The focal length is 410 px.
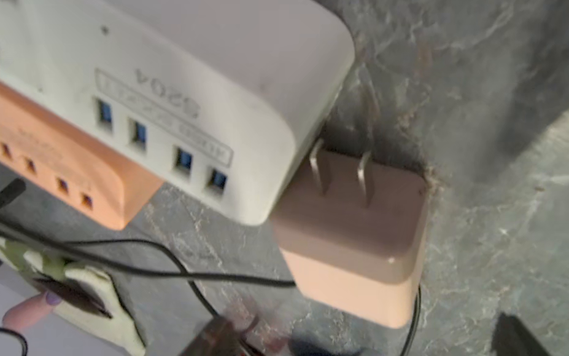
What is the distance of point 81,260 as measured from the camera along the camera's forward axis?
14.22 inches

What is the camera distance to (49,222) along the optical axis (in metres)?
0.343

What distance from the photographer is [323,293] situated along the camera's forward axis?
0.138 metres

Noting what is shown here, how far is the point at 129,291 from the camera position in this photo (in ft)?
1.258

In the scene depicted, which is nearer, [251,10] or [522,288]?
[251,10]

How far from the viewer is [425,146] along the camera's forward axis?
0.109 metres

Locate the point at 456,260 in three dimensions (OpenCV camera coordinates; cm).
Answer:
(6.0, 2.7, 14.0)

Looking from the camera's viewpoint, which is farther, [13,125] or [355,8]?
[13,125]

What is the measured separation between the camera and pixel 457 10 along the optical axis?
0.076 metres

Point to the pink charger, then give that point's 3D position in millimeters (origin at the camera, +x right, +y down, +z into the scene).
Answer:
[356, 240], at (20, 15, 110)

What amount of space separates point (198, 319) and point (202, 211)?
168 millimetres

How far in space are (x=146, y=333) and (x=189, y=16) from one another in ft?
1.521

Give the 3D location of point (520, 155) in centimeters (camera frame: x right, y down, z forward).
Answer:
(5.9, -0.5, 9.5)

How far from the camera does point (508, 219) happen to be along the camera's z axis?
114 millimetres

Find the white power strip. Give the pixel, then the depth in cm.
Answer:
[126,48], 8.5 cm

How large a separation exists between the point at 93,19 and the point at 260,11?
3.1cm

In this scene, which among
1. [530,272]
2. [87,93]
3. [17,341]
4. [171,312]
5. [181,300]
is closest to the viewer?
[87,93]

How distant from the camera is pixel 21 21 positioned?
0.314ft

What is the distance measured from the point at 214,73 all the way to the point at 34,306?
0.486 meters
